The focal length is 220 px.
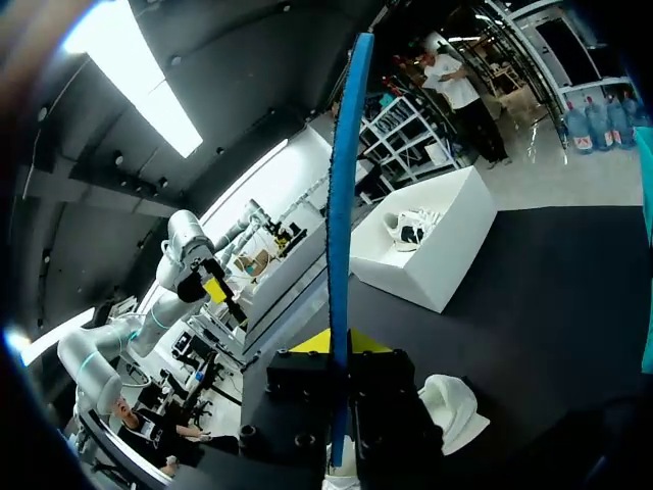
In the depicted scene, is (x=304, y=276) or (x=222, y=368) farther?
(x=222, y=368)

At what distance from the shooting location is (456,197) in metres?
0.36

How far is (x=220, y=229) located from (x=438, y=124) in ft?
15.01

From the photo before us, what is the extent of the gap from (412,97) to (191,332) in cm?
655.8

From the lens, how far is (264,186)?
170.10 inches

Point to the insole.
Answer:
[342, 235]

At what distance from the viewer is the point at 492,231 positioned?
406 millimetres

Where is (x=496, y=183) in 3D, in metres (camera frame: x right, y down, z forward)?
(1.683, -0.740, 1.805)

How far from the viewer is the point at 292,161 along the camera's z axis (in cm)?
443.3

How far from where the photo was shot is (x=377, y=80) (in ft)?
8.11

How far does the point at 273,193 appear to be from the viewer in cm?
436.9

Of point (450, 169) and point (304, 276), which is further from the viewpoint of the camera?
point (450, 169)

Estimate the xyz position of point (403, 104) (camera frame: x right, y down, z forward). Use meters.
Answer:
(0.927, -2.201, 2.578)

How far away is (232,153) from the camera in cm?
398.3

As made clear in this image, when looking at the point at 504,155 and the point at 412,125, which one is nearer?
the point at 504,155

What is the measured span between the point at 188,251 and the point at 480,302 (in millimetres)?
596

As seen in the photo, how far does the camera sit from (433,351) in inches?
12.59

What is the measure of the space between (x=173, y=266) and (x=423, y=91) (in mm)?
3393
